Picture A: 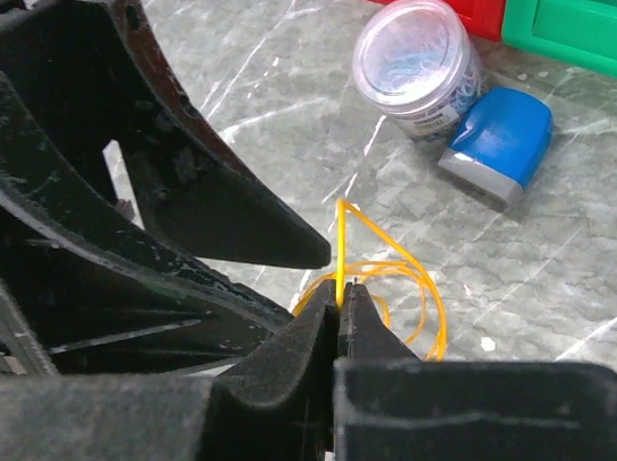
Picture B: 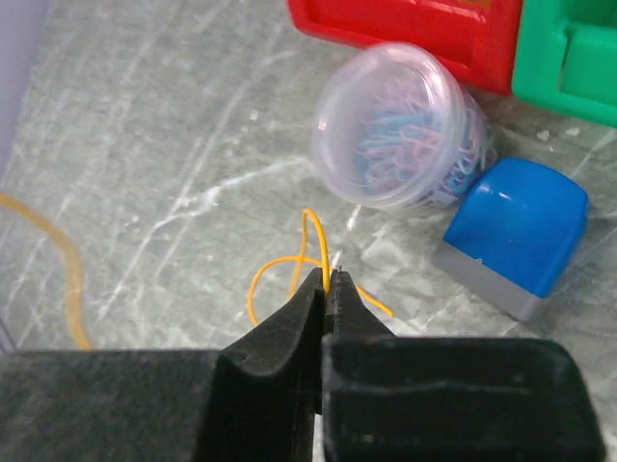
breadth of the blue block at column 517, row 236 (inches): 1.7
